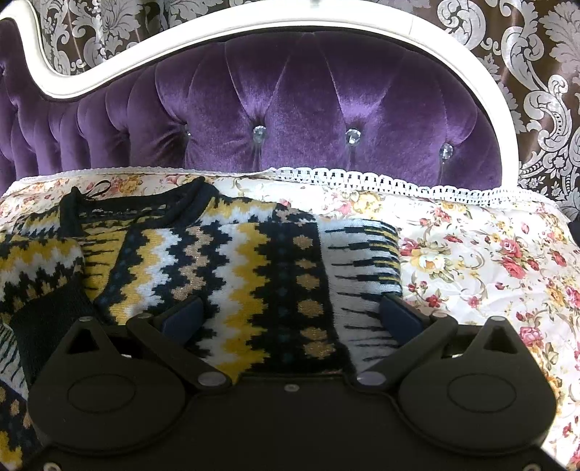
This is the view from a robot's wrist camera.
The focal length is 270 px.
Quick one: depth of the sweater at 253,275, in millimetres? Looks like 152 millimetres.
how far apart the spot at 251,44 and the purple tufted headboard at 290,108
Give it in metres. That's roughly 0.082 metres.
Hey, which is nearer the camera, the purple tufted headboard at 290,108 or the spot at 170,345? Closer: the spot at 170,345
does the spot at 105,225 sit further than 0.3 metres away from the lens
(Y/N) N.
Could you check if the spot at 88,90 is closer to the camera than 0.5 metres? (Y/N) Y.
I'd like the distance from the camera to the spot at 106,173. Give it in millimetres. Approximately 271 millimetres.
